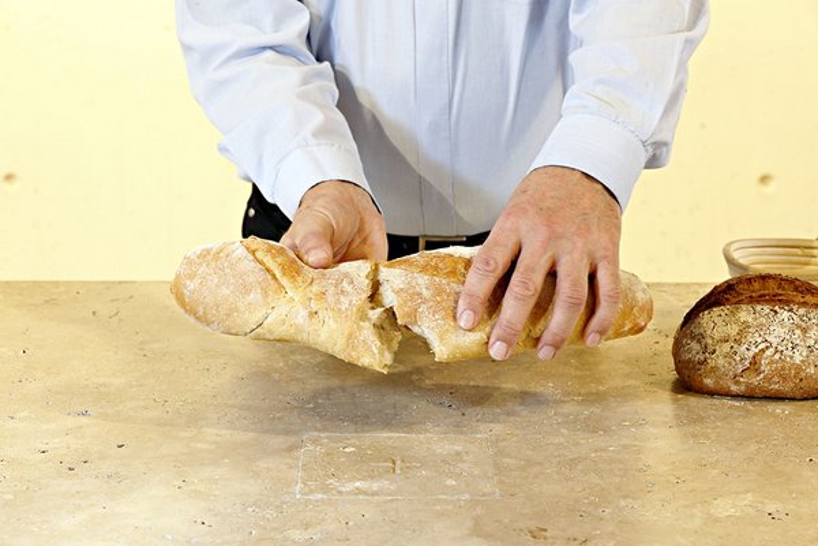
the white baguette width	0.09 m.
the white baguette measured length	0.40 m.
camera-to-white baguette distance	1.48 m.
